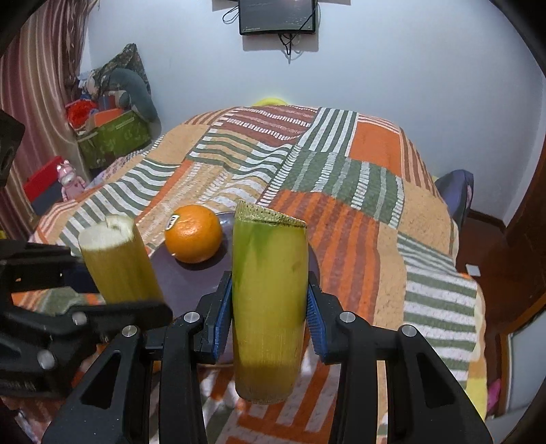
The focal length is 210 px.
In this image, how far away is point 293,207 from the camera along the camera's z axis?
284 millimetres

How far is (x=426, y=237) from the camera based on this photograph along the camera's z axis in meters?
0.272

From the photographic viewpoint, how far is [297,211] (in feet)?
0.917

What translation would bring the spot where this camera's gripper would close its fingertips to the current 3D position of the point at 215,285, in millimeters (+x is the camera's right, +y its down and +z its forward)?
(-56, 26, 82)

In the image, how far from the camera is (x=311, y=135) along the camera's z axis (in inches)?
15.99

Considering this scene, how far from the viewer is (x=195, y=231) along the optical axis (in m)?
0.207

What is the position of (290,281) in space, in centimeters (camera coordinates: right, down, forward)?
(1.0, 2.4, 8.8)

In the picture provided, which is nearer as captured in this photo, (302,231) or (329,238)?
(302,231)

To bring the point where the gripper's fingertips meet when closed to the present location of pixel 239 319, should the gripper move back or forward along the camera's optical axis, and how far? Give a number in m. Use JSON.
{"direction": "back", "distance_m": 0.040}

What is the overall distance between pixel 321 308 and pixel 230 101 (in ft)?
4.364

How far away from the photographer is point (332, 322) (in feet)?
0.242

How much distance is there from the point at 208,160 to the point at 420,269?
382mm

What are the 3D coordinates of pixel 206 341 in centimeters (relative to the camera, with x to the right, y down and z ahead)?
(-2.2, 4.2, 6.7)

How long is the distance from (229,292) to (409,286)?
0.198m

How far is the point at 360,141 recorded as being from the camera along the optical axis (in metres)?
0.393

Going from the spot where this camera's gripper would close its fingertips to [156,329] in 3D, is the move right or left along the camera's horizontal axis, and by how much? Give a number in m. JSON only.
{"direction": "left", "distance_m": 0.046}

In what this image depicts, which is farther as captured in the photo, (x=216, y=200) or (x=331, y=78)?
(x=331, y=78)

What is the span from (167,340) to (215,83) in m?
1.372

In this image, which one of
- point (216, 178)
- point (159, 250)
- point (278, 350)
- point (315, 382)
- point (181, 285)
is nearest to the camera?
point (278, 350)

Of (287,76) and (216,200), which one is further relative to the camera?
(287,76)

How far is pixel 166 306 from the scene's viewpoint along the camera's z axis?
0.091 m

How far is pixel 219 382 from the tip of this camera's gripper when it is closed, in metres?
0.101

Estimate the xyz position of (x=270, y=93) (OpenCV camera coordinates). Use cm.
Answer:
(2.1, -75.9, 103.0)

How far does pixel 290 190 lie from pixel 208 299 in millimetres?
254

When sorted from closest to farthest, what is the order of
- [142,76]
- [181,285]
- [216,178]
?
1. [181,285]
2. [216,178]
3. [142,76]

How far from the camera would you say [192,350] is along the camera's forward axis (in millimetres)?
62

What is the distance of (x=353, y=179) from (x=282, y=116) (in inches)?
10.20
